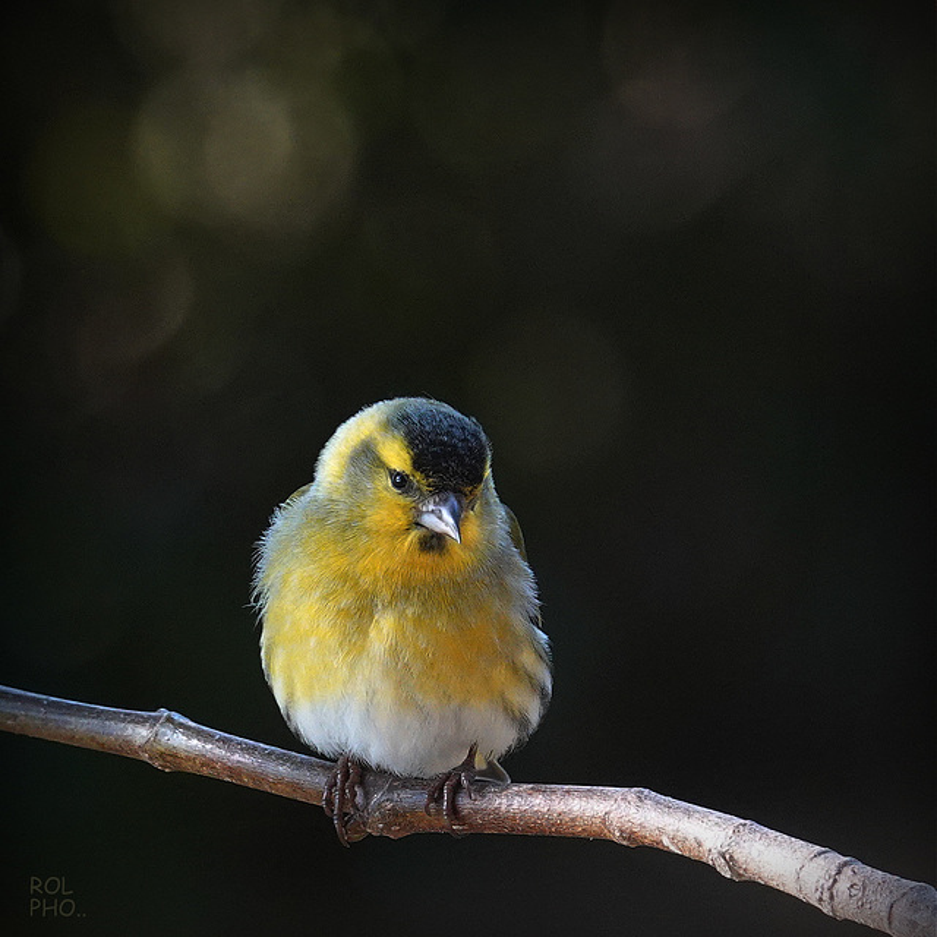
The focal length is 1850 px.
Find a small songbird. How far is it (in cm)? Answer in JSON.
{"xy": [404, 608], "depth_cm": 34.7}
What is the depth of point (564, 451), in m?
0.39
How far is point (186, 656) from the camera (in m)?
0.36
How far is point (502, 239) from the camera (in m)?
0.38
